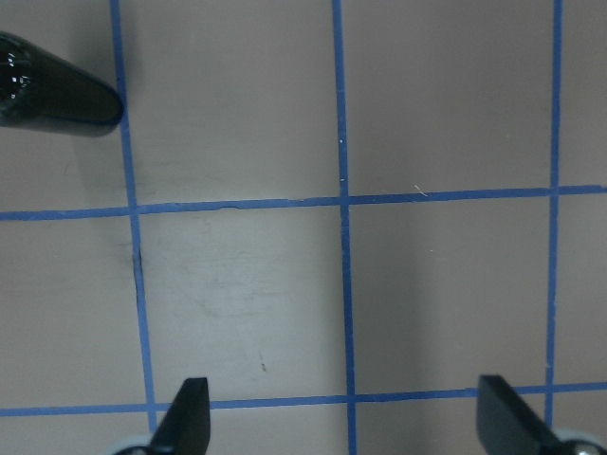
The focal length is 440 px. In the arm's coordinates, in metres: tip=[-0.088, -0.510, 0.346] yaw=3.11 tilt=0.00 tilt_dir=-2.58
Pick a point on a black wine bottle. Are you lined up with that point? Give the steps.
Black wine bottle: pixel (47, 95)
Spot straight below the gripper: (316, 247)
Offset right in the image ~ -0.214 m
Offset up in the image ~ 0.144 m
Image right, in the arm's axes = (cos(yaw), sin(yaw)) = (cos(3.11), sin(3.11)) = (-1.000, 0.032)
Image up, in the arm's axes = (-sin(yaw), cos(yaw)) = (-0.032, -1.000)
Move = offset right * image right + offset up * image up = -0.214 * (-1.000, 0.032) + 0.144 * (-0.032, -1.000) = (0.209, -0.151) m
Goal = tip + move = (-0.088, -0.510) + (0.209, -0.151) = (0.121, -0.661) m
Length of the move = sqrt(0.209**2 + (-0.151)**2) = 0.258 m
Lined up (within 0.02 m)? 0.258 >= 0.02, so no
